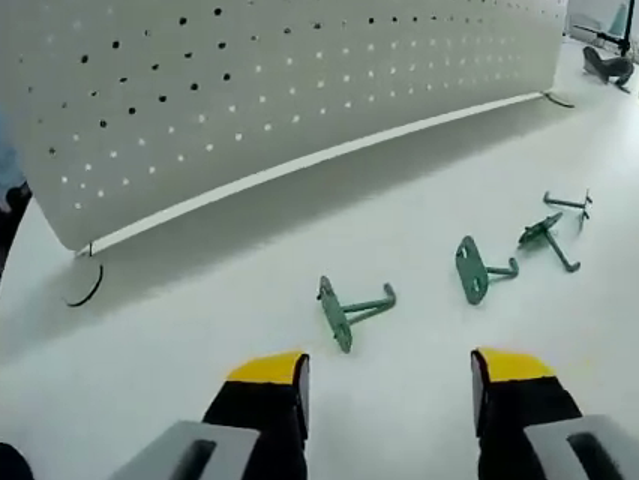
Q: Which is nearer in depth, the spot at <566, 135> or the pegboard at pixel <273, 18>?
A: The pegboard at pixel <273, 18>
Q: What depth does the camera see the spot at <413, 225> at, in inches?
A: 8.8 inches
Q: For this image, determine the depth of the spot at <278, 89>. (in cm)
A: 23.5 centimeters
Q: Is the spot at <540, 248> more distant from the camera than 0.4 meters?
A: No
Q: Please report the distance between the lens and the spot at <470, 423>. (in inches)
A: 4.8 inches
